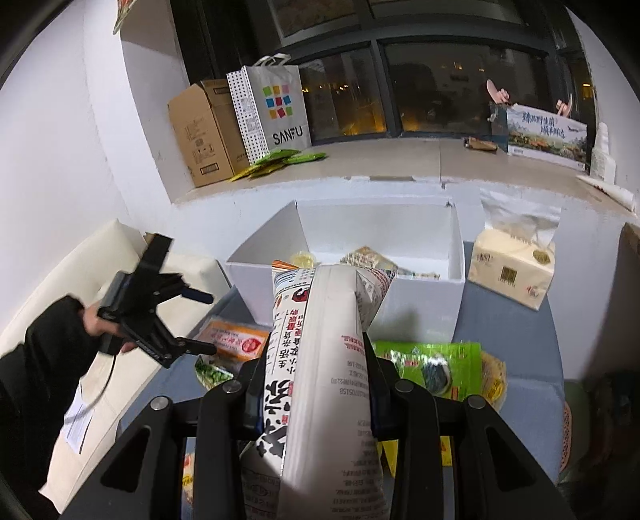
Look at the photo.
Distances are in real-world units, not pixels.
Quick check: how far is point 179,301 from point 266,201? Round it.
25 in.
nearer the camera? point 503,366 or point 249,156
Point 503,366.
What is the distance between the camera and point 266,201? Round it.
23 in.
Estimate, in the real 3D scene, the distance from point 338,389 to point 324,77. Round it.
43 in.
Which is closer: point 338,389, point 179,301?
Point 338,389.
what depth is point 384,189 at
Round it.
17 in.
